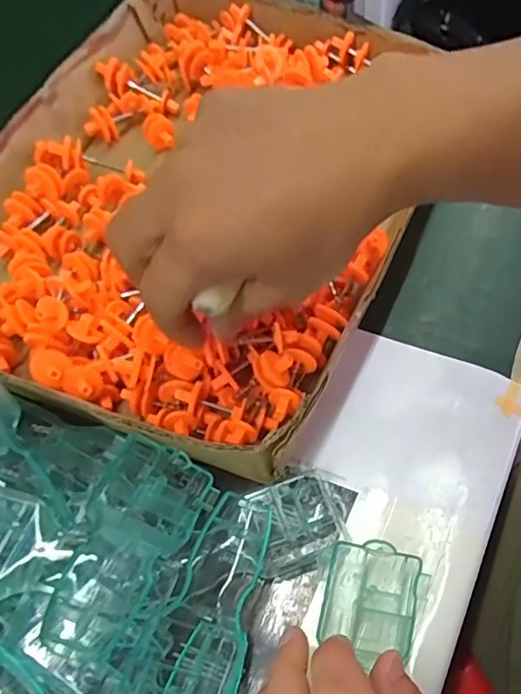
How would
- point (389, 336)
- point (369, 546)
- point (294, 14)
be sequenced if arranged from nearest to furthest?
point (369, 546)
point (389, 336)
point (294, 14)

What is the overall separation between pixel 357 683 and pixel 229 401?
19.5 centimetres

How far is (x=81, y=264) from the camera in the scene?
0.407 meters

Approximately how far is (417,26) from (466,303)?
0.947 ft

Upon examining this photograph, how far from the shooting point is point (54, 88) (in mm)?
491

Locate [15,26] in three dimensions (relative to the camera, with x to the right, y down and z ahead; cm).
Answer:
(-38.9, -50.5, 121.3)

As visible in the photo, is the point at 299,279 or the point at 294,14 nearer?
the point at 299,279

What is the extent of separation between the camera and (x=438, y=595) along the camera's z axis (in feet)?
0.839

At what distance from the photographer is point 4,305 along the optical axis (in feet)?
1.240

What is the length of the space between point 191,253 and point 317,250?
54 millimetres

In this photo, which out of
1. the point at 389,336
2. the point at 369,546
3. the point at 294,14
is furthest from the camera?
the point at 294,14

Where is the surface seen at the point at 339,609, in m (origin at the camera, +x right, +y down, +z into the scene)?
(0.042, 0.145, 0.261)

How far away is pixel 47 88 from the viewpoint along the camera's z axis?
48.8 cm

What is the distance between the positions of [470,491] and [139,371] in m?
0.209

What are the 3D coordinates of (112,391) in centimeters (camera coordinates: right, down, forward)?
(-8.6, 3.5, 35.2)

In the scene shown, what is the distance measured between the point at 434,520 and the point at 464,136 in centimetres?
19.1

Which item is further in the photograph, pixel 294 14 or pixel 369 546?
pixel 294 14

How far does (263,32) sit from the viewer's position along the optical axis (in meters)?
0.528

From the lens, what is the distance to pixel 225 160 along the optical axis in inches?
9.65

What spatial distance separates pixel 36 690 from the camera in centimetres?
23.3

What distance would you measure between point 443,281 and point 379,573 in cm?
21.9

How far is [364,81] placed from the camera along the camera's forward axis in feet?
0.781
